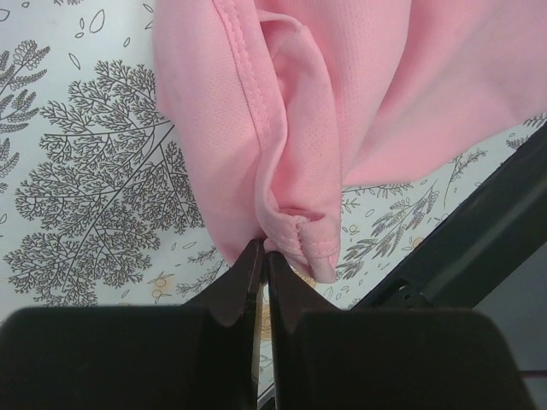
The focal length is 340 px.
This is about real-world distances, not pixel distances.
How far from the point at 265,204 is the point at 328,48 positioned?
0.218 ft

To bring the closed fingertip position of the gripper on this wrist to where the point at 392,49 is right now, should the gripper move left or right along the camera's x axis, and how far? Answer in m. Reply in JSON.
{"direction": "right", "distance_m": 0.053}

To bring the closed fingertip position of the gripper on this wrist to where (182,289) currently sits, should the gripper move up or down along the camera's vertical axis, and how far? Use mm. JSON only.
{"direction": "down", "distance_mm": 38}

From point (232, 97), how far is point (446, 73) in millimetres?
139

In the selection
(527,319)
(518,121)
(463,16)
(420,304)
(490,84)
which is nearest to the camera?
(463,16)

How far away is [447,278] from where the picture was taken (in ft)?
0.999

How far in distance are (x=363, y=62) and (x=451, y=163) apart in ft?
0.512

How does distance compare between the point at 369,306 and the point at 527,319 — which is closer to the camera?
the point at 369,306

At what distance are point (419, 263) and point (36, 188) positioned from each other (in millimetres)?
281

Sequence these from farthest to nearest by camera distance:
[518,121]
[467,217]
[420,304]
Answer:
[420,304]
[467,217]
[518,121]

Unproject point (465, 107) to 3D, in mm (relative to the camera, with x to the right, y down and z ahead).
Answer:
(129, -65, 215)

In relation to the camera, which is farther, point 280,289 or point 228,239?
point 228,239

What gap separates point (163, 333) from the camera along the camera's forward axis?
0.032 m

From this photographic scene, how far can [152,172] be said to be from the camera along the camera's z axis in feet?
0.617

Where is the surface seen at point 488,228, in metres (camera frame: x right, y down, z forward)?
(0.195, 0.018, 0.291)

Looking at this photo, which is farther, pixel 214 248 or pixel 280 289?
pixel 214 248

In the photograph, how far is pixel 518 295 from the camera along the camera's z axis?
0.352 m

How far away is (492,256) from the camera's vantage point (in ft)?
1.017

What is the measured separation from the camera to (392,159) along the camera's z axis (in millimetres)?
216

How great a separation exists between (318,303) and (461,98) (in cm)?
19.4

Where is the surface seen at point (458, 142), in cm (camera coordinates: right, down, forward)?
(13.0, -4.5, 22.5)

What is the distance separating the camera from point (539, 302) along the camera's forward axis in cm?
37.1

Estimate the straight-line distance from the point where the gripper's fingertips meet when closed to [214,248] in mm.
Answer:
79

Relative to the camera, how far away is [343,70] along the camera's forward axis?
132 mm

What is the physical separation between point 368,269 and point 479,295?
5.88 inches

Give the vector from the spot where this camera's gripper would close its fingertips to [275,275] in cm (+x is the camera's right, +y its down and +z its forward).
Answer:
(0.4, 0.2, -4.8)

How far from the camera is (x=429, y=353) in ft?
0.100
